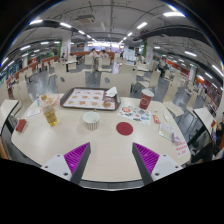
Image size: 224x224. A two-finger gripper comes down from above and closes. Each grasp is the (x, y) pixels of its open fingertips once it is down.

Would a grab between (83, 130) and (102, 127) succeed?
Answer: No

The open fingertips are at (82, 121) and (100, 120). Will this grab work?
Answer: Yes

